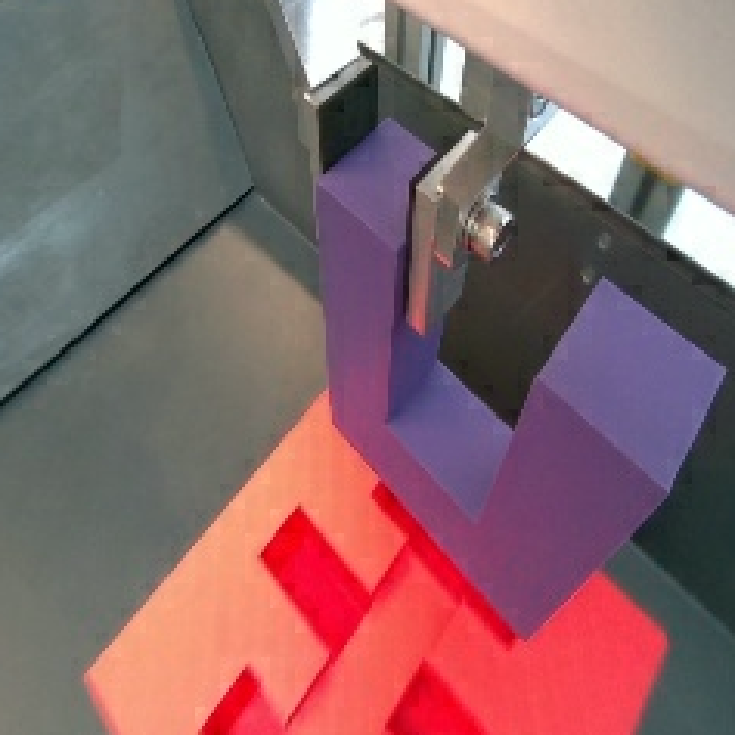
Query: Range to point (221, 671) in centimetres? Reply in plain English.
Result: Roughly 26.4 cm.
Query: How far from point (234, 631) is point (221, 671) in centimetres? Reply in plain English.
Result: Straight line: 1.6 cm.
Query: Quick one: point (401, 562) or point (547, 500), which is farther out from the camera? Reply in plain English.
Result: Point (401, 562) is deeper.
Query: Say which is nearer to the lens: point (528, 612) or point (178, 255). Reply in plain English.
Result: point (528, 612)
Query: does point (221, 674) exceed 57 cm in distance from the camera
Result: No.
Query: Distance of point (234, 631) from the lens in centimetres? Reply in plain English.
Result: Roughly 27.2 cm from the viewpoint.
